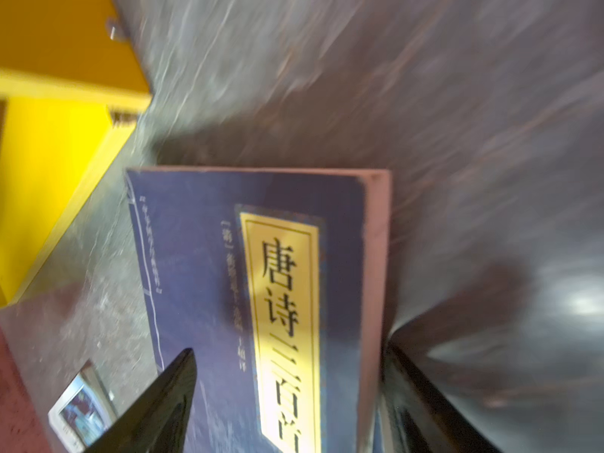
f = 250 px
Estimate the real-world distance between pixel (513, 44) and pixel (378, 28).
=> ~3.5 centimeters.
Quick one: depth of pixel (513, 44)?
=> ~6.5 centimeters.
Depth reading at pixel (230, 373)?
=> ~11.1 centimeters.
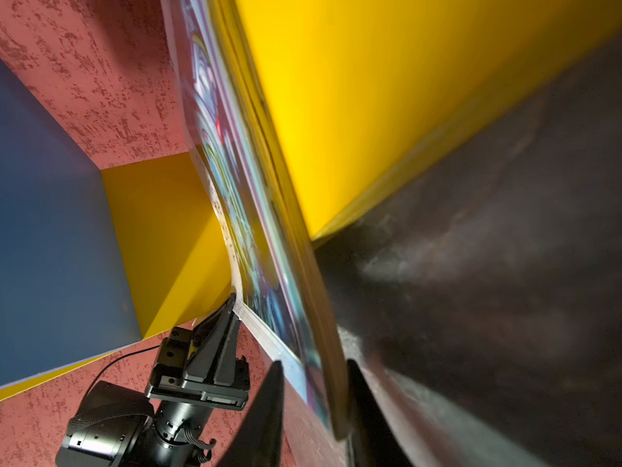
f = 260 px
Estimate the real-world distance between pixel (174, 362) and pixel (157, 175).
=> ~21.2 centimeters.
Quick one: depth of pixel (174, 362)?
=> ~27.9 centimeters.
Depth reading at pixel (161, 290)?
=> ~30.5 centimeters.
